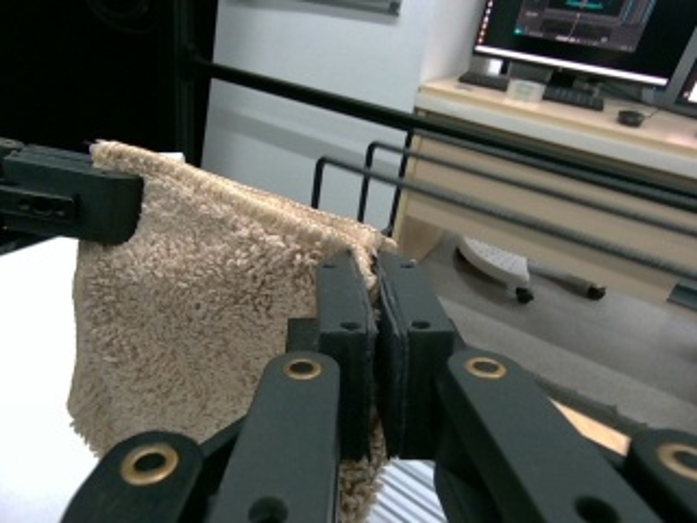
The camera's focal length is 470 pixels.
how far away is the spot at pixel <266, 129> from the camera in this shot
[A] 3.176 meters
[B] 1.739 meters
[B]
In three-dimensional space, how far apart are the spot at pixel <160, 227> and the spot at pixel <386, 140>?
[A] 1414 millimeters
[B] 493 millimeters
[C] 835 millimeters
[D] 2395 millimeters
[A]
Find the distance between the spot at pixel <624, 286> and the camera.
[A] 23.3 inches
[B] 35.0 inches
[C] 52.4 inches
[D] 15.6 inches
[C]
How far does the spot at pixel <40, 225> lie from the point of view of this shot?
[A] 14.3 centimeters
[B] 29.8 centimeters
[A]
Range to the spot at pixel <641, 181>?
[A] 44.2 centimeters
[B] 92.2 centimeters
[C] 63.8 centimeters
[B]
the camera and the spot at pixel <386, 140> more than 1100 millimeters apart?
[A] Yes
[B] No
[A]
